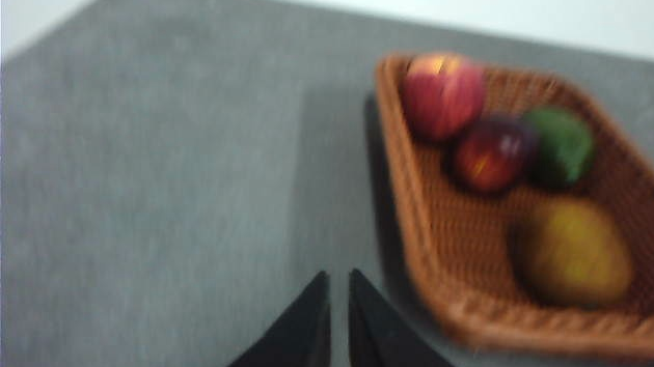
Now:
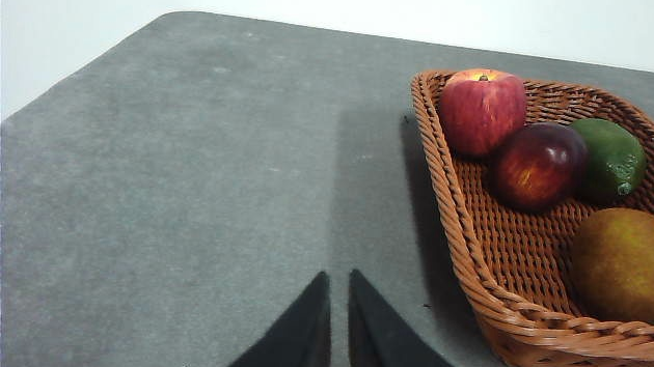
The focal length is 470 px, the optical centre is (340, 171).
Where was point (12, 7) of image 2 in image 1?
out of view
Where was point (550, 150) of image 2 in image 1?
[504, 143]
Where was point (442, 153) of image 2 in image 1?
[402, 144]
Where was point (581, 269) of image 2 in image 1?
[526, 255]
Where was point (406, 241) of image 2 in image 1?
[365, 225]
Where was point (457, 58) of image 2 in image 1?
[422, 36]
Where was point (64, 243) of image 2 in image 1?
[19, 228]
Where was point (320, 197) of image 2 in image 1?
[282, 180]
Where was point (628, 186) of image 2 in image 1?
[576, 175]
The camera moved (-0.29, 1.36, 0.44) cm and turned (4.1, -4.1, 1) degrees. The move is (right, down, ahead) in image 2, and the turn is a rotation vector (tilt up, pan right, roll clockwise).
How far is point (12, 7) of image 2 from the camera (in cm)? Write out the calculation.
Match in image 1: out of view, so can't triangulate
Estimated depth ≈ 69.7 cm
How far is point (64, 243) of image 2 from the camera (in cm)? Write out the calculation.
Match in image 1: (19, 228)
Lens distortion: small
Without the rotation = (19, 228) rotated by (-4.1, 4.1, -1) degrees = (64, 264)
Shift in y = 264 − 243 = 21 px
Pixels from centre = 264 − 171 = 93 px
Depth = (focal length × move down − pixels from centre × move ahead) / shift = (470 × 1.36 − 93 × 0.44) / 21 = (639.2 − 40.92) / 21 = 598.28 / 21 = 28.5 cm
